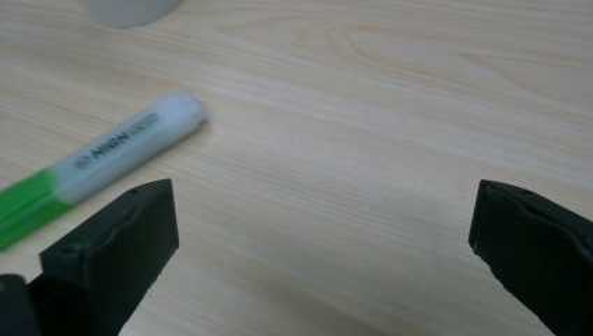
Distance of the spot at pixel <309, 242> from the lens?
13.6 centimetres.
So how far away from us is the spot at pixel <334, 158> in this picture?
15.5 centimetres.
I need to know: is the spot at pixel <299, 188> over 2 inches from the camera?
Yes.
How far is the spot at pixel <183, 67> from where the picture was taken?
19.7 centimetres.
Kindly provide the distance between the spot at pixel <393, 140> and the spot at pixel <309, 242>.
6.8 centimetres.
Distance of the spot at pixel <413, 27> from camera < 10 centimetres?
No.
